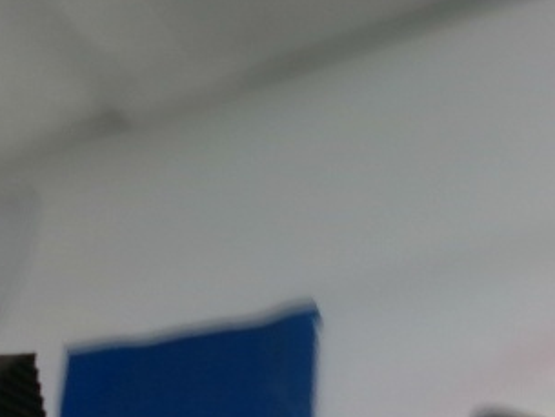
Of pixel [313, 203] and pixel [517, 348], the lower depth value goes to pixel [517, 348].
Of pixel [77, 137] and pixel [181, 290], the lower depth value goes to pixel [181, 290].
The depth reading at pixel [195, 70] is 63.0 centimetres.
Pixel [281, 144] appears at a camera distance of 59.6 centimetres.
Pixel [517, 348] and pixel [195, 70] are 33.1 centimetres apart.
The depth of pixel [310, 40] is 59.4 centimetres.
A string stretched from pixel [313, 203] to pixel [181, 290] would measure 10.8 centimetres.
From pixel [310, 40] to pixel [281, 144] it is 7.8 centimetres.
